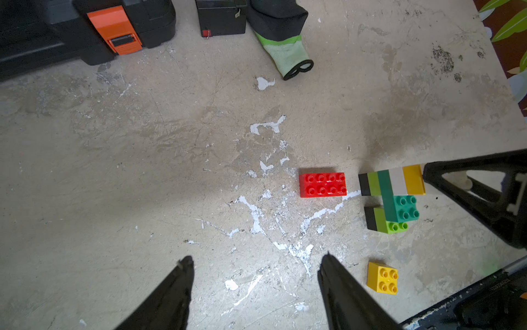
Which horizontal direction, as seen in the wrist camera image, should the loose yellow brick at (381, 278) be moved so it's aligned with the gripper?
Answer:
left
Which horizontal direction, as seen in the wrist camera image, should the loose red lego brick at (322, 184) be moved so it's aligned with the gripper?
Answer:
left
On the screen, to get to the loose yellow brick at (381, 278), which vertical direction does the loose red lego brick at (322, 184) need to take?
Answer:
down
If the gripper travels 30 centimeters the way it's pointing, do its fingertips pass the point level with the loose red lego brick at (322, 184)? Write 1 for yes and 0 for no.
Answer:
1
